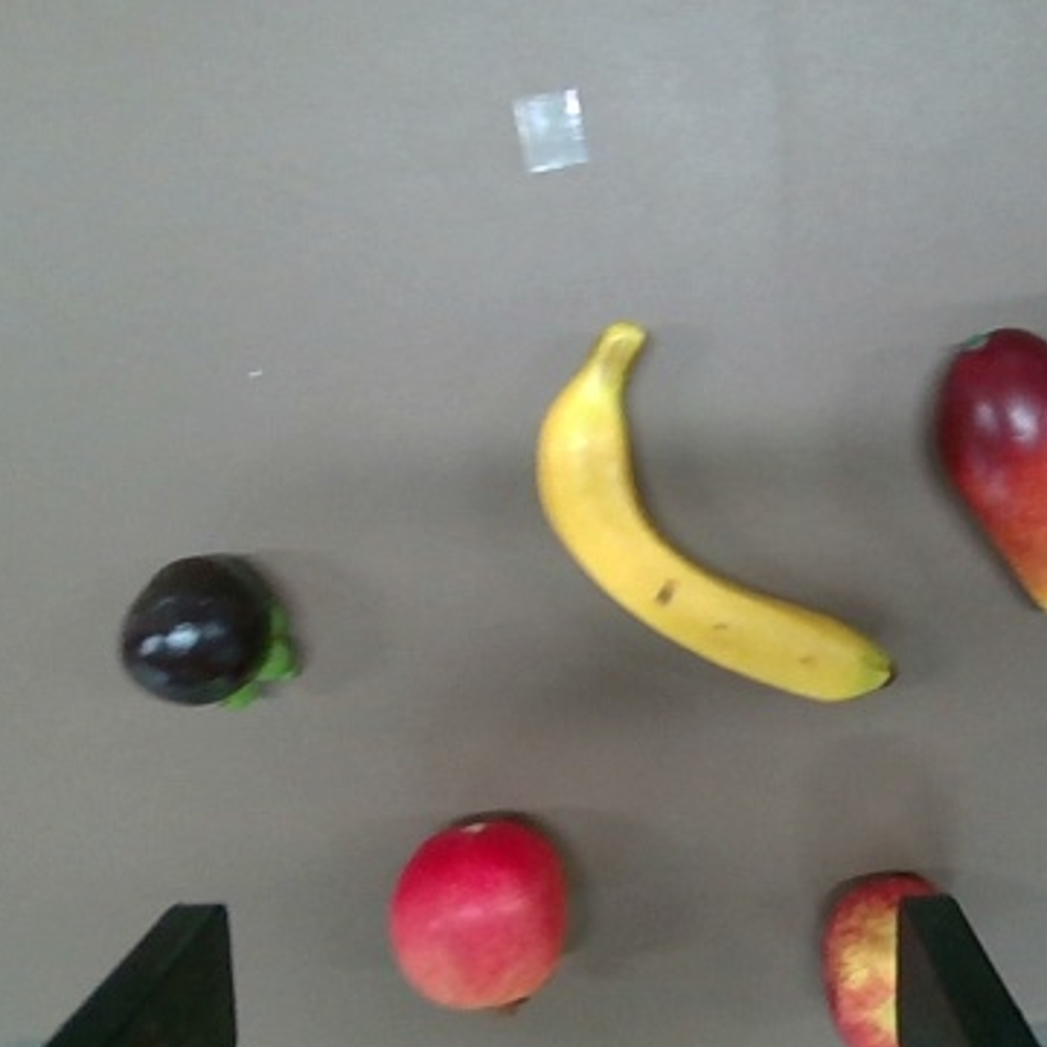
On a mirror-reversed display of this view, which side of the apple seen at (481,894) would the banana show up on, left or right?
Left
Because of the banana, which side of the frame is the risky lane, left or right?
Right
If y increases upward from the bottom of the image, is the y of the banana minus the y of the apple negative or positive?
Positive
